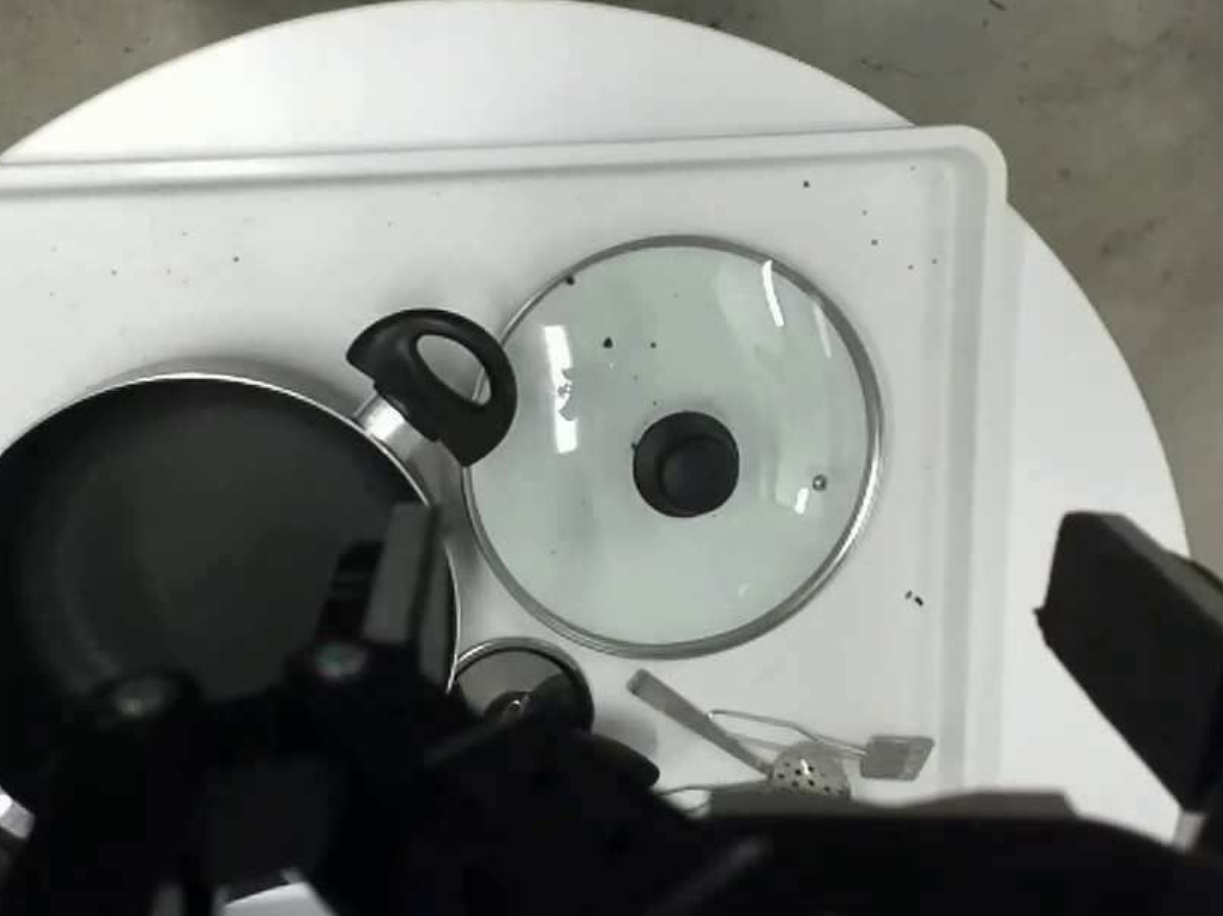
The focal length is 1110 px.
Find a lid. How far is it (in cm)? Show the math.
Pixel: (610, 480)
Edge pixels: (625, 654), (734, 244)
Apparent span = sqrt((734 - 625)^2 + (654 - 244)^2) = 424 px
Real span: about 25.0 cm
Depth = focal length * real span / apparent span = 1110 * 25.0 / 424 = 65.4 cm
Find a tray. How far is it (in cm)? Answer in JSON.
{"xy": [384, 166], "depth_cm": 59.7}
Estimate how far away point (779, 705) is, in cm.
68.9
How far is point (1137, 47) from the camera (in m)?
1.422
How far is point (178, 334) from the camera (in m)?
0.620
